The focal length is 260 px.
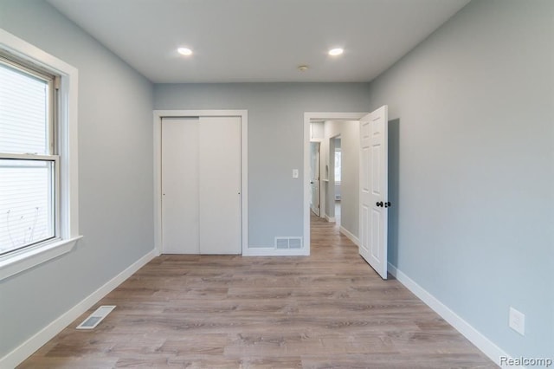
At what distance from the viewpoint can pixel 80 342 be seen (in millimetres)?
1849

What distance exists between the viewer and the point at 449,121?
6.91 feet

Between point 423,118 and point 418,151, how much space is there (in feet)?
1.03

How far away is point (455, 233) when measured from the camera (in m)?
2.05

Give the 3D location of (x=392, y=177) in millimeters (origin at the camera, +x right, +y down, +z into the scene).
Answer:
(1360, -87, 3021)

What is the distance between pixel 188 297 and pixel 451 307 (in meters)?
2.32

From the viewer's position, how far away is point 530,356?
4.85 feet

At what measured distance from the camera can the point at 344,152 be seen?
5.09 metres

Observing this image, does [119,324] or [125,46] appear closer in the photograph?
[119,324]

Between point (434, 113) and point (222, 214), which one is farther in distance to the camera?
point (222, 214)

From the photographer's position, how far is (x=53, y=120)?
2.04 metres

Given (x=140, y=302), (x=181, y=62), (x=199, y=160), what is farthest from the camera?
(x=199, y=160)

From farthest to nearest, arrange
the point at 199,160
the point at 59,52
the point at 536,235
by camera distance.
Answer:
the point at 199,160 → the point at 59,52 → the point at 536,235

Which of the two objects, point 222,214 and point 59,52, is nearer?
point 59,52

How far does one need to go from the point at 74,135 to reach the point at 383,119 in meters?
2.96

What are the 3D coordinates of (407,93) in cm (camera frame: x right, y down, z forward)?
(137, -95, 271)

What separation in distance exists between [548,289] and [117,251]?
11.4 feet

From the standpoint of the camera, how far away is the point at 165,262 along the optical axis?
11.3ft

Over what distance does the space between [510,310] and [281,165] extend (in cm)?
272

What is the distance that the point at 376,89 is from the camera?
3.44 metres

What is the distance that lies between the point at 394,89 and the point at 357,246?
242 cm

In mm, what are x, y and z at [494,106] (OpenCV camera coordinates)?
(1437, -511, 1694)

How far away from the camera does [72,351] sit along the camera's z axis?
5.78 ft
